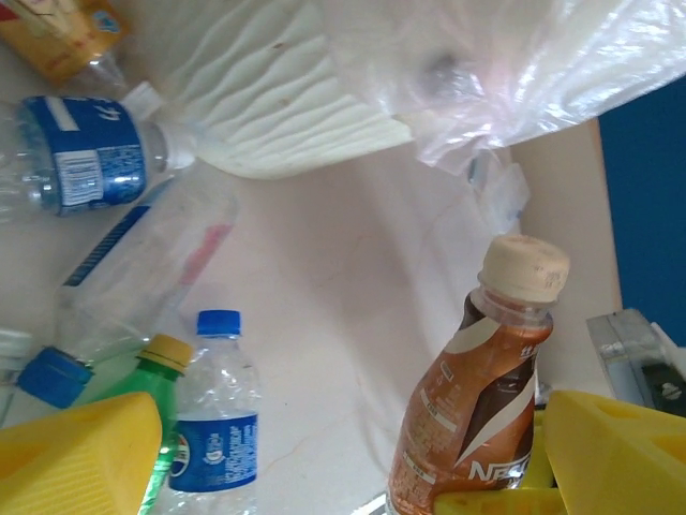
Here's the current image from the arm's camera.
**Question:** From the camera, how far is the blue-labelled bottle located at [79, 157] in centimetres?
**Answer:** 21.8 cm

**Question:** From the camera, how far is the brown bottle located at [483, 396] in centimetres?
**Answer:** 17.9 cm

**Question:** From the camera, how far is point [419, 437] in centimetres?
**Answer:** 19.7 cm

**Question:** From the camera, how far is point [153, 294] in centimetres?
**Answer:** 25.0 cm

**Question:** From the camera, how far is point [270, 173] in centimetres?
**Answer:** 34.6 cm

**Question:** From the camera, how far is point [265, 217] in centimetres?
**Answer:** 36.7 cm

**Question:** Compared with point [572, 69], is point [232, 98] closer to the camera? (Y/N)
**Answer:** N

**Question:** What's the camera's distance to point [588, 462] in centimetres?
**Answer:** 7.8 cm

